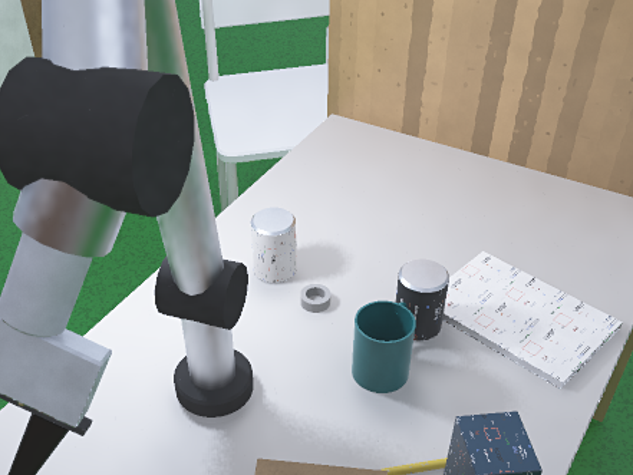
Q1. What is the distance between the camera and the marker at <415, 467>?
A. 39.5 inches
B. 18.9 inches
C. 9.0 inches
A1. A. 39.5 inches

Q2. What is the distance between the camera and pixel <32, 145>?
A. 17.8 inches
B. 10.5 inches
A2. A. 17.8 inches

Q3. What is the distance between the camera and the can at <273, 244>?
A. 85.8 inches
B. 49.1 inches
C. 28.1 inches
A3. B. 49.1 inches

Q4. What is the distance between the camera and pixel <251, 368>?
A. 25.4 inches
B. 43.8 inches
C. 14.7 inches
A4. B. 43.8 inches

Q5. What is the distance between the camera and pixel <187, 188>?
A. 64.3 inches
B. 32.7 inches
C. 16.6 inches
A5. B. 32.7 inches

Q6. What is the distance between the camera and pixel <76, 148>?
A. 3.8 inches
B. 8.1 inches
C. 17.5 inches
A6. C. 17.5 inches

